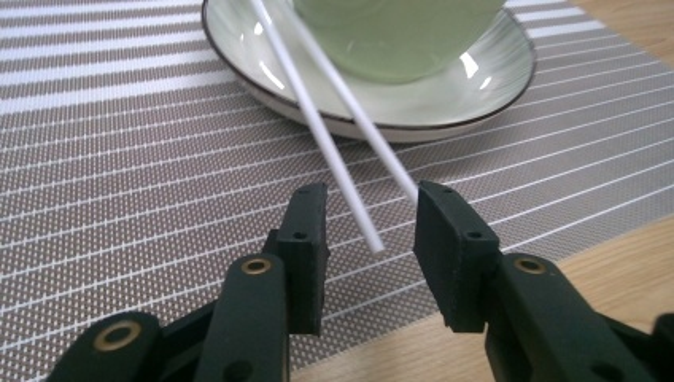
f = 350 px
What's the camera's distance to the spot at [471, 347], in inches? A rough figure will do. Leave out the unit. 5
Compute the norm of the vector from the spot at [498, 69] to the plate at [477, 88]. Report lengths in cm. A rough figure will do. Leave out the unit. 2
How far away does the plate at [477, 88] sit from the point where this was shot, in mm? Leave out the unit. 194
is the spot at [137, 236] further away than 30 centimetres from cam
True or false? False.
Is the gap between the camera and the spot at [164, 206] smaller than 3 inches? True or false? False.
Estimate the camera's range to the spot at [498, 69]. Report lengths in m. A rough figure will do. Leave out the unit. 0.20
